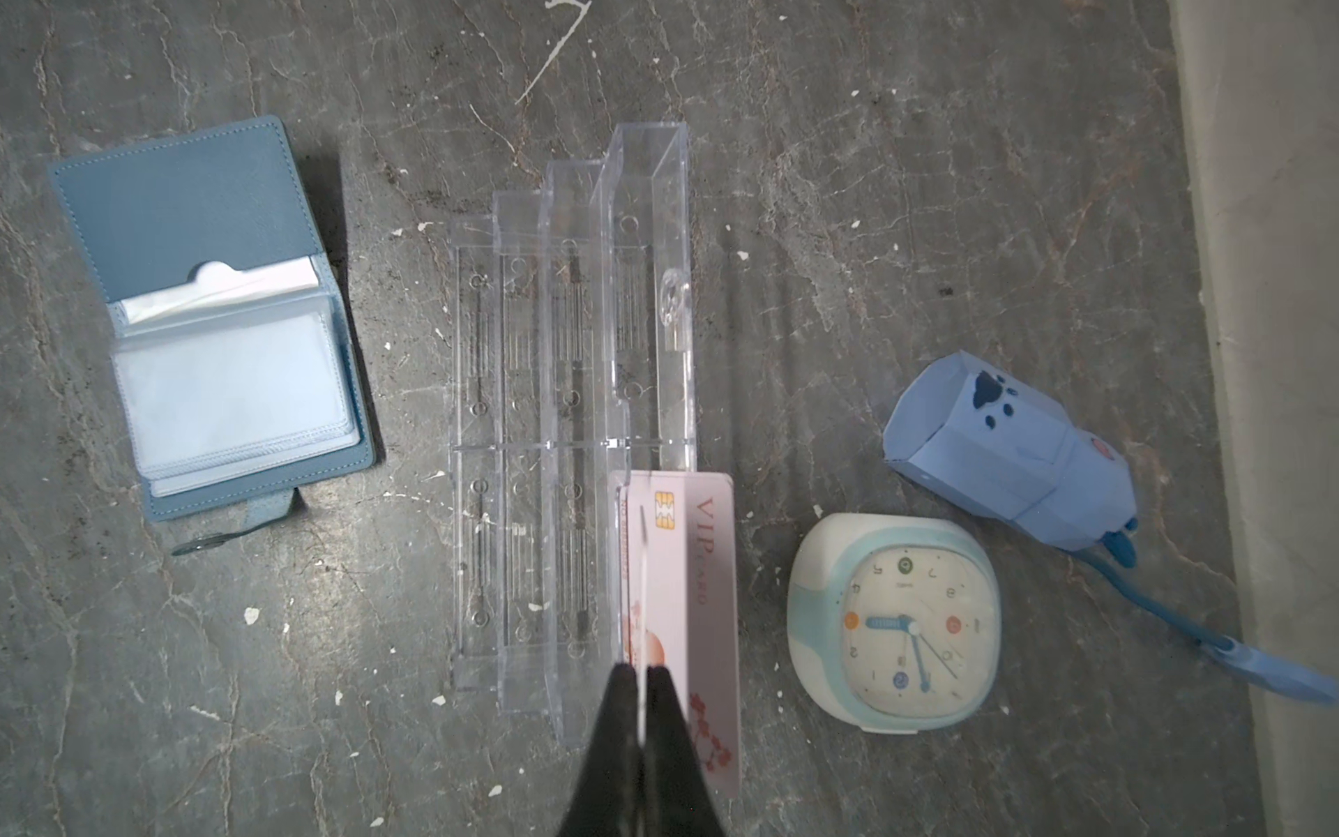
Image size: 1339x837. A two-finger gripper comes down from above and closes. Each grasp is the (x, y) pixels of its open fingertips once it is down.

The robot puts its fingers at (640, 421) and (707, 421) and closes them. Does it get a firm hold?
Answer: Yes

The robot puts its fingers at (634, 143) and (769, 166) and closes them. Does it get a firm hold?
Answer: No

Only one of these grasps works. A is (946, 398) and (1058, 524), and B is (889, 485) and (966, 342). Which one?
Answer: B

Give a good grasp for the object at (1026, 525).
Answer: [[950, 534], [1040, 383]]

